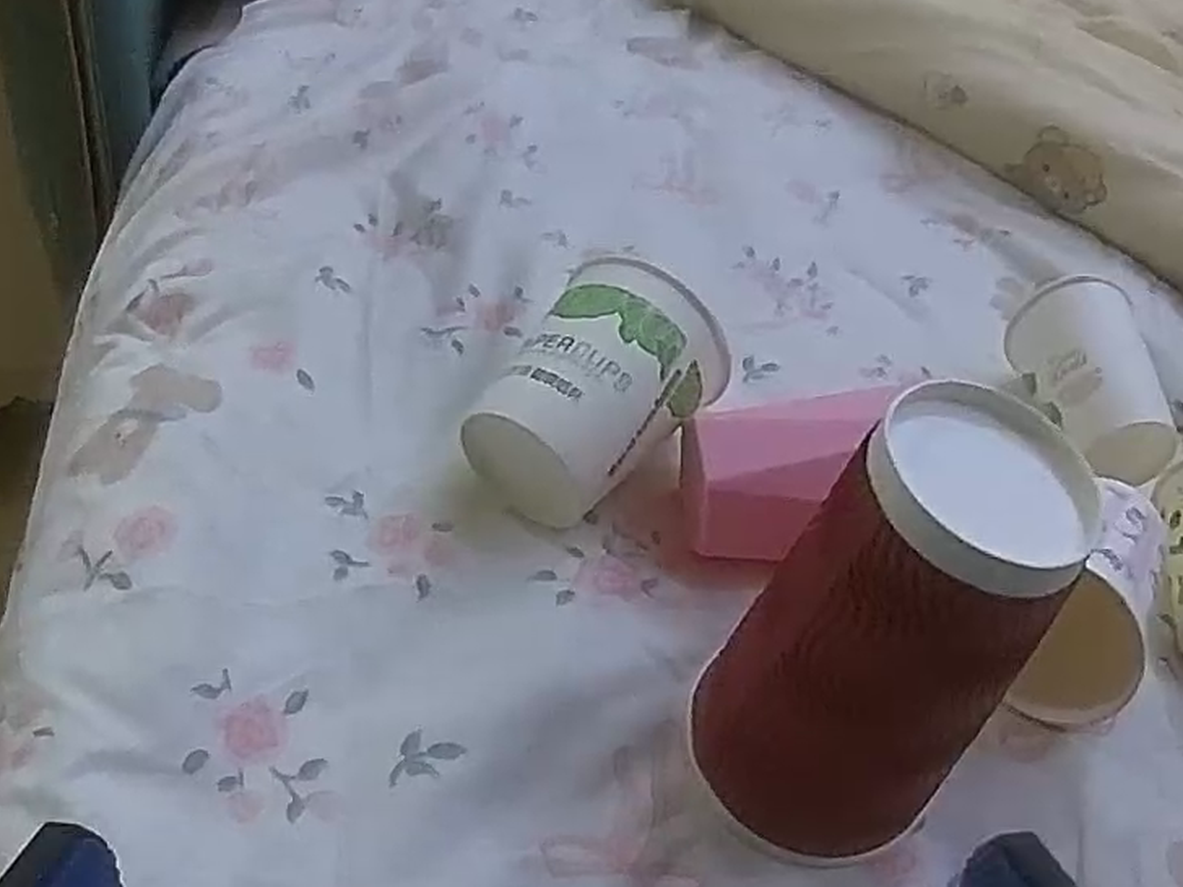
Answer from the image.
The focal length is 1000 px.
Would the green-print white cup located at (624,356) make it through a 10 centimeters-wide passage? Return a boolean.
True
farther from camera: the red ribbed paper cup located at (904,613) or the green-print white cup located at (624,356)?
Farther: the green-print white cup
Please, the length of the green-print white cup located at (624,356) in cm?
close to 9.7 centimeters
What is the Euclidean distance between the green-print white cup located at (624,356) and the red ribbed paper cup located at (904,613) in cm?
That's roughly 15.0 centimeters.
